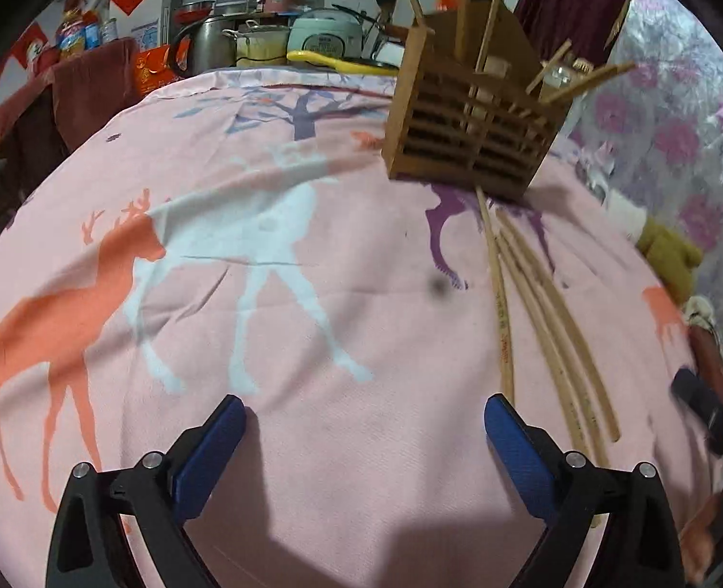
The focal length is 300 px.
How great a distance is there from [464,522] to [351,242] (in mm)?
160

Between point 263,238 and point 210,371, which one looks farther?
point 263,238

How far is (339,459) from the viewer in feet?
0.34

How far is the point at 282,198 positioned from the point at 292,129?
0.13 m

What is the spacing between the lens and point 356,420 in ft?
0.38

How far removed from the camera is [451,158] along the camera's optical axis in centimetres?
23.2

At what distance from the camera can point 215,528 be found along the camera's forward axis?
74 millimetres

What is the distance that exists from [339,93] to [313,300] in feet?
1.36

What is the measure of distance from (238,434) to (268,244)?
0.11 meters

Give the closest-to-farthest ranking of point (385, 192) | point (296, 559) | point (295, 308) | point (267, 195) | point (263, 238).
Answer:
point (296, 559), point (295, 308), point (263, 238), point (267, 195), point (385, 192)

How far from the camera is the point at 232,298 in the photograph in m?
0.14

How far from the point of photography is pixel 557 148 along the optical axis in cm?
51.8

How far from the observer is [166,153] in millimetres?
220

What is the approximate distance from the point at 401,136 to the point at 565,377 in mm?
214

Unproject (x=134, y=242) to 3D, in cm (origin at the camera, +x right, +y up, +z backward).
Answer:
(-14.2, 3.5, -14.3)

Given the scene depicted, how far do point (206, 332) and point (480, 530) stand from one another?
0.503 ft

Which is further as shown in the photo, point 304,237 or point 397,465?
point 304,237

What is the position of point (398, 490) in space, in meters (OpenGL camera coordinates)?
(0.015, -0.077, -0.098)

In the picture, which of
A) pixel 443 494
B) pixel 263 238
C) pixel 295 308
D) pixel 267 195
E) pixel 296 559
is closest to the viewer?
pixel 296 559

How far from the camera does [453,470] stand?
0.347 ft

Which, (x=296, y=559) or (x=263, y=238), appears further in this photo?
(x=263, y=238)

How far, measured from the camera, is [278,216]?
0.595 feet

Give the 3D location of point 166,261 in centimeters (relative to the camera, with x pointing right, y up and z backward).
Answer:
(-11.3, 2.1, -14.5)
